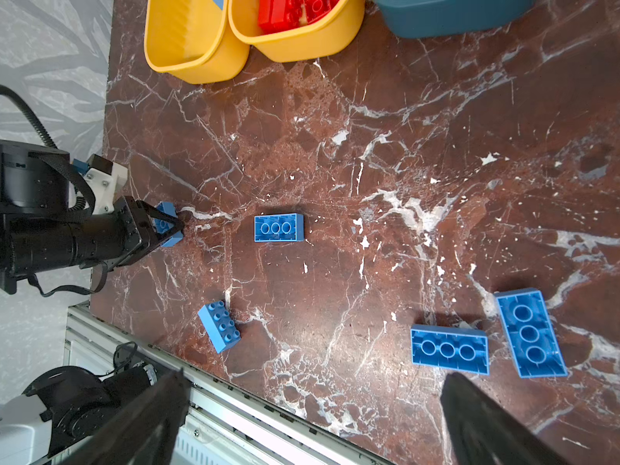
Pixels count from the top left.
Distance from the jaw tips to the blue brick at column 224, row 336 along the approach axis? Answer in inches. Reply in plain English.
For the fingertips to be even with the blue brick at column 224, row 336, the arm must advance 8.0 in.

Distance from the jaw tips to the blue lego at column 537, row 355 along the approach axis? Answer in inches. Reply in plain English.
For the fingertips to be even with the blue lego at column 537, row 355, the arm must advance 3.5 in.

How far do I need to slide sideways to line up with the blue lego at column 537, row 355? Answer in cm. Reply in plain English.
The side-to-side move that centers the gripper on the blue lego at column 537, row 355 is 19.2 cm to the right.

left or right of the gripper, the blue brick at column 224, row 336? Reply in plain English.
Relative to the gripper, the blue brick at column 224, row 336 is on the left.

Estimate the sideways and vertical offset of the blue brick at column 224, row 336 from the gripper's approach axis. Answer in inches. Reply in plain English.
Aligning the claw with the blue brick at column 224, row 336 in the tool frame takes 4.4 in to the left and 7.5 in down.

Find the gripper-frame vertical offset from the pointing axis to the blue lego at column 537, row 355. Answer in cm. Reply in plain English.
The gripper's vertical error to the blue lego at column 537, row 355, expressed in its own frame, is 9.5 cm down.

